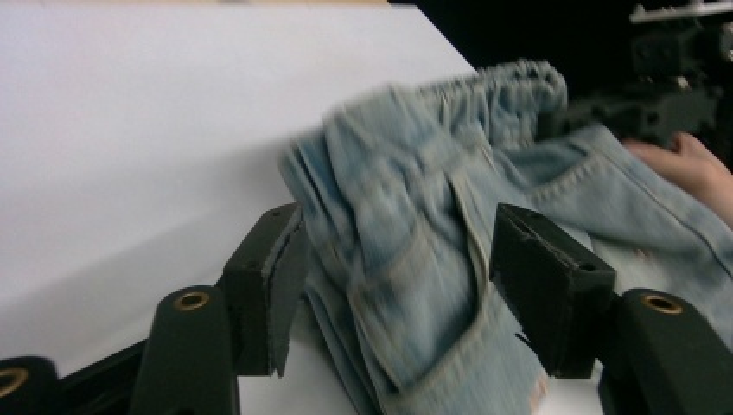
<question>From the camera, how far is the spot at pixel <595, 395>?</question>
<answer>25.7 cm</answer>
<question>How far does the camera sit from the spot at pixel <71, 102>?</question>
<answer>17.4 cm</answer>
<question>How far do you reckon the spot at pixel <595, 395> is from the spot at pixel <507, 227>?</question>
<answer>24.2 cm</answer>
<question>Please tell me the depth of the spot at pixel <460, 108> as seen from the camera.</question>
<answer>23.6 cm</answer>
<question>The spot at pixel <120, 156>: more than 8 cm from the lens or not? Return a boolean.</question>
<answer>true</answer>
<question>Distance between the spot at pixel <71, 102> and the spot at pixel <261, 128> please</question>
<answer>9.2 cm</answer>
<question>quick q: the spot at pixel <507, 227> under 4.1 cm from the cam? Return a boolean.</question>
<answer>false</answer>
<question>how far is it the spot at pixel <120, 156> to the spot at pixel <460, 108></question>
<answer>18.9 cm</answer>
